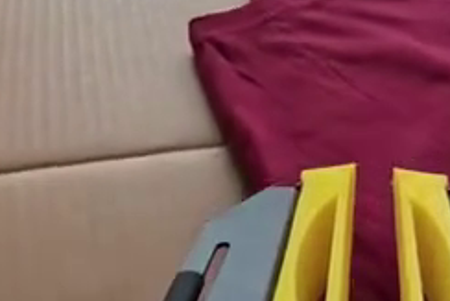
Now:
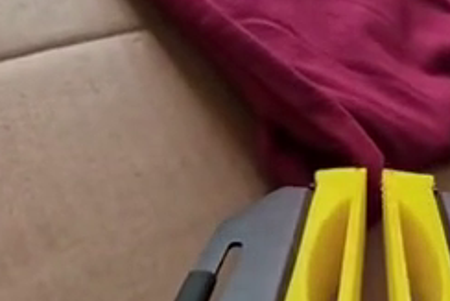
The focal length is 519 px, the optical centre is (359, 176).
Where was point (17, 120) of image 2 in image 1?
[109, 209]
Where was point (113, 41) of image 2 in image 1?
[199, 153]
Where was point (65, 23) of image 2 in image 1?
[163, 133]
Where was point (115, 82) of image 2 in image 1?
[193, 187]
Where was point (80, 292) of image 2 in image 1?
out of view
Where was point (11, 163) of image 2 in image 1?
[97, 242]
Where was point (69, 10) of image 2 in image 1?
[168, 122]
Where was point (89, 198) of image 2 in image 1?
[152, 279]
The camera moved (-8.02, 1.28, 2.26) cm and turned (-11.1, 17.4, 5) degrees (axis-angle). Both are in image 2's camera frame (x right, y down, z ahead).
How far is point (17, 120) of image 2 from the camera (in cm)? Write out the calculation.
In image 1: (109, 209)
Lens distortion: too large to triangulate
Depth by eye ≈ 24.5 cm
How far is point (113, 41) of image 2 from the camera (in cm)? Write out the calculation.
In image 1: (199, 153)
Lens distortion: too large to triangulate
Depth by eye ≈ 30.1 cm
